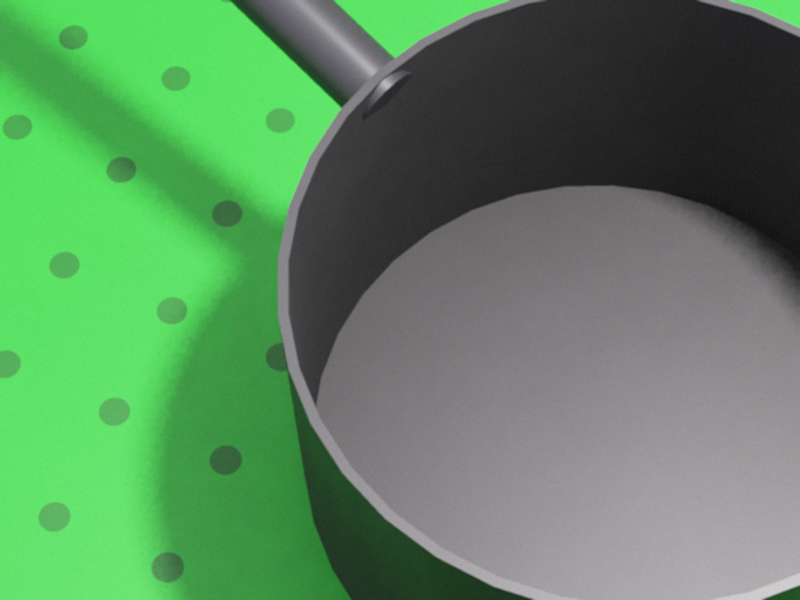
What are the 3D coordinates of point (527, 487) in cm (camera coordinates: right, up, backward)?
(4.1, -6.0, -78.7)

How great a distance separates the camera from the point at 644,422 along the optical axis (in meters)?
0.797

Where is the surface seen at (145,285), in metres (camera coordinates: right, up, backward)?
(-0.085, 0.005, -0.825)

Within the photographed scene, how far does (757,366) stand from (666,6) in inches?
5.18

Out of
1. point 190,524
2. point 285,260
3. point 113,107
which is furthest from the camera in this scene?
point 113,107

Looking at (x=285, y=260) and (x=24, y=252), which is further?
(x=24, y=252)

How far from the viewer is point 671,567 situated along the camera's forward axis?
0.774 meters

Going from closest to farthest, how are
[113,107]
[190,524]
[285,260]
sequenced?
[285,260]
[190,524]
[113,107]

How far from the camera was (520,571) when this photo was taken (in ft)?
2.540

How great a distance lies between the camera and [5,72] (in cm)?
86.3

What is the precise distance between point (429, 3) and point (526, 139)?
93 millimetres

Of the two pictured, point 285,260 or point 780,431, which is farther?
point 780,431

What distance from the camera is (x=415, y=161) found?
782mm

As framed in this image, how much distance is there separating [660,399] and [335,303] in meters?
0.110

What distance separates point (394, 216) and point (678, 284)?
99mm

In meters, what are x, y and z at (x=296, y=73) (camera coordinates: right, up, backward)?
(-0.036, 0.079, -0.863)

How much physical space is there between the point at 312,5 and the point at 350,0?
0.146 meters

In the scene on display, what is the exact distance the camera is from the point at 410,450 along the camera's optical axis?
79.3 cm

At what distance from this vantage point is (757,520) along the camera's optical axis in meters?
0.782

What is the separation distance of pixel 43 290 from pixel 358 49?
0.159 m

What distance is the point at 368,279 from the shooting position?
2.673 ft

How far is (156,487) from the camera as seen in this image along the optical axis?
31.18 inches
